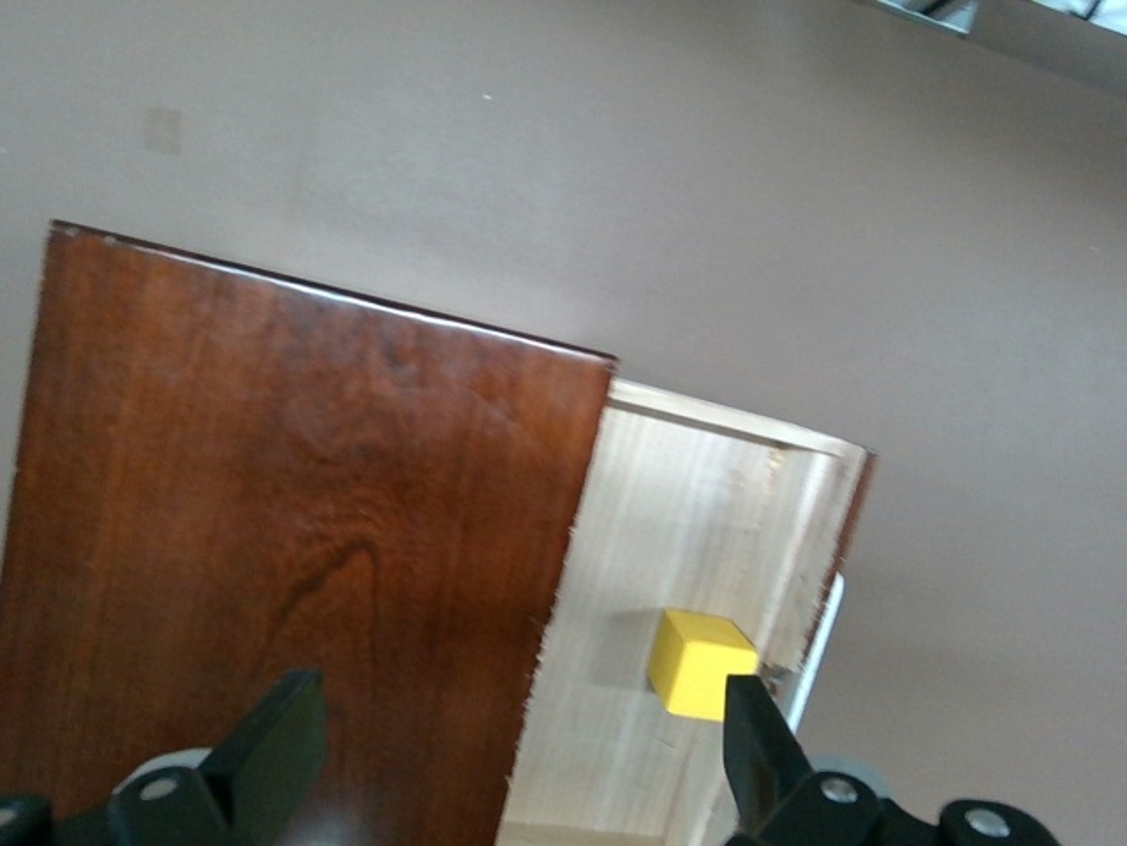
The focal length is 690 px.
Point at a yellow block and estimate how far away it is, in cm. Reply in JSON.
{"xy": [701, 651], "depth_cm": 40.9}
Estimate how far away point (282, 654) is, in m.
0.333
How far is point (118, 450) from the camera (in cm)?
30.7
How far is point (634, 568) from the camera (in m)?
0.445
